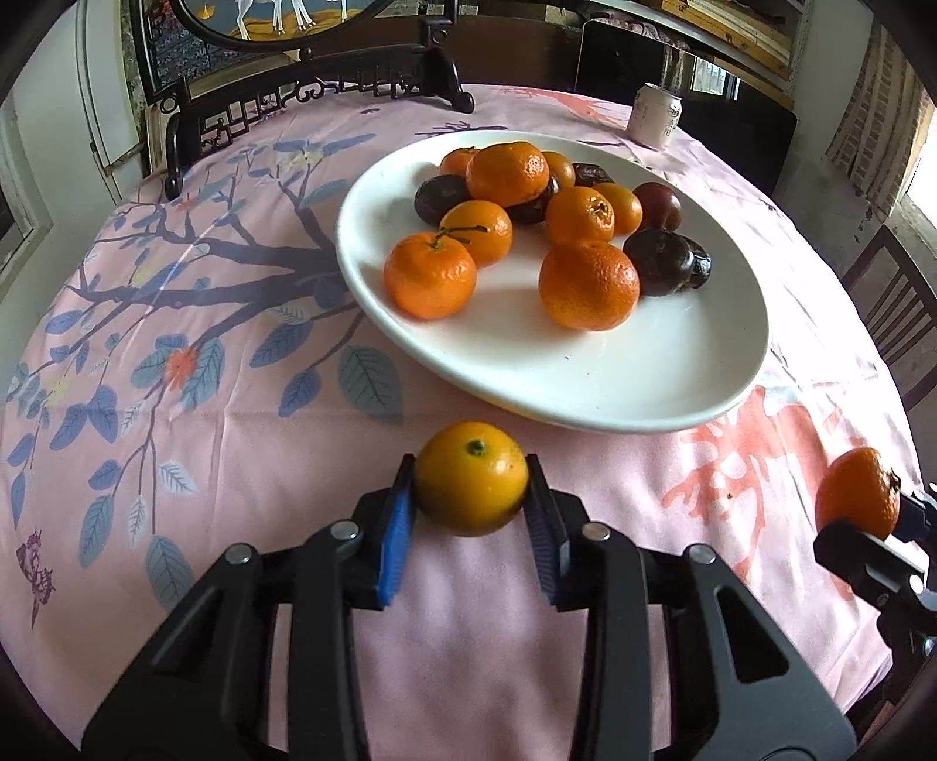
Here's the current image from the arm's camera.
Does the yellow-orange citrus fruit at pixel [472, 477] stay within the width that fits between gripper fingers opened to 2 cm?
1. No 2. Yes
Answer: 1
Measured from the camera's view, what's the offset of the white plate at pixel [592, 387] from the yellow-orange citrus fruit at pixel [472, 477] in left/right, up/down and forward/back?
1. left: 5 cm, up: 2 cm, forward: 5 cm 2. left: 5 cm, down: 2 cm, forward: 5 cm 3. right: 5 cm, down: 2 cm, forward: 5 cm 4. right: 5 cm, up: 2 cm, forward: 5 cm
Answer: 4
